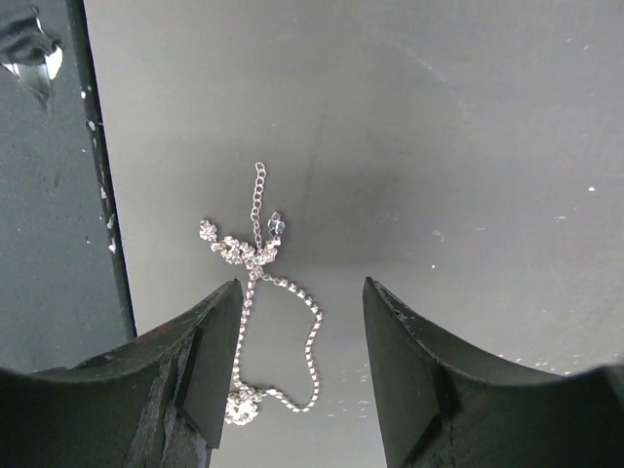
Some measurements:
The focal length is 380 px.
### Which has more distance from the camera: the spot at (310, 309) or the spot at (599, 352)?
The spot at (599, 352).

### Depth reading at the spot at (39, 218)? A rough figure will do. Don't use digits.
Fourteen centimetres.

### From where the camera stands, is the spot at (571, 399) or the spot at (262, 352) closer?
The spot at (571, 399).

